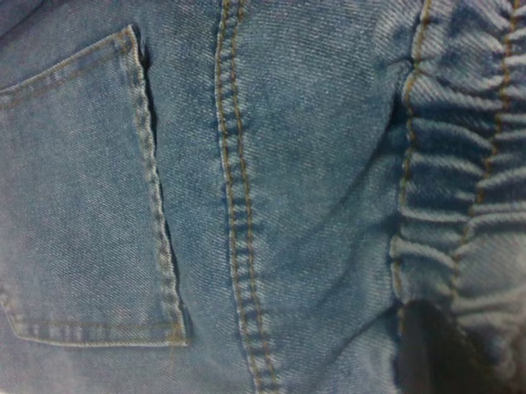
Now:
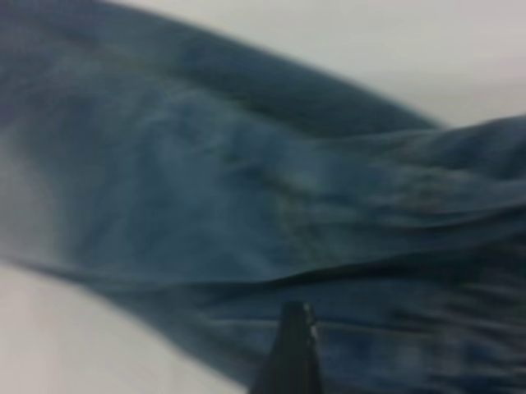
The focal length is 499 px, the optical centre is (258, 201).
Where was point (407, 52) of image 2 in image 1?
out of view
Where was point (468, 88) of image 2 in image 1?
out of view
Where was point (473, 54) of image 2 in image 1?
out of view
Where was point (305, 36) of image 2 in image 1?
out of view
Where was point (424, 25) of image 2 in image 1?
out of view
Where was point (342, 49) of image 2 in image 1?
out of view
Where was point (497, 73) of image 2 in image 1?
out of view
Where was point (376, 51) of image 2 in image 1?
out of view
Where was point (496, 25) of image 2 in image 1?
out of view
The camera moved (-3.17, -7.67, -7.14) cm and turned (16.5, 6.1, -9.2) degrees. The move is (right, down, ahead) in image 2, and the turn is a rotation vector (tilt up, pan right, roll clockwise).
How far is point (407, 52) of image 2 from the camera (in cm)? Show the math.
Match in image 1: out of view, so can't triangulate
Depth ~ 23.4 cm
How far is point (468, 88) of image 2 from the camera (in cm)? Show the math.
Match in image 1: out of view, so can't triangulate
Depth ~ 21.9 cm
